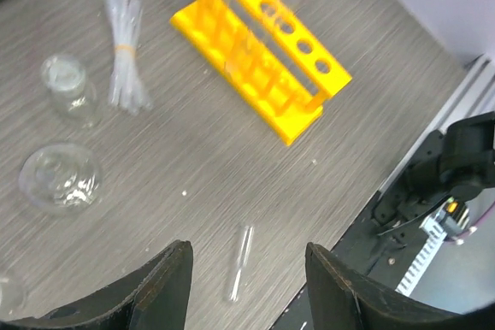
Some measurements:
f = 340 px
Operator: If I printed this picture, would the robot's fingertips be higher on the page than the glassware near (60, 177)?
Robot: no
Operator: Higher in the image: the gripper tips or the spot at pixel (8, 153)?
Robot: the spot at pixel (8, 153)
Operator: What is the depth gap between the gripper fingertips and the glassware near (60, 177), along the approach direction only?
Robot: 14.5 centimeters
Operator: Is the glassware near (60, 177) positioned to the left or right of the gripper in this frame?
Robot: left
